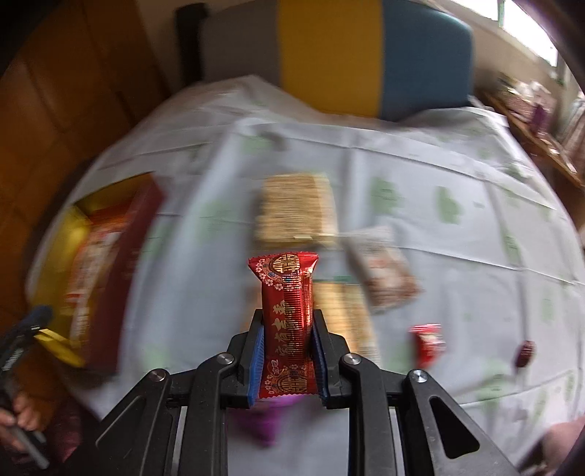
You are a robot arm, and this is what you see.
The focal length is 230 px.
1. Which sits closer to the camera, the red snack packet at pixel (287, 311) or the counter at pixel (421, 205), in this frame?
red snack packet
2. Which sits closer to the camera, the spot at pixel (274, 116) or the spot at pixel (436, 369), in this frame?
spot at pixel (436, 369)
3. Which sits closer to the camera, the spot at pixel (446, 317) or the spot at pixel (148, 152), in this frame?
spot at pixel (446, 317)
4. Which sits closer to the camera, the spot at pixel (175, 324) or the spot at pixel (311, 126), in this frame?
spot at pixel (175, 324)
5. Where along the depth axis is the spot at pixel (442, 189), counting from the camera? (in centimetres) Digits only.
26.1
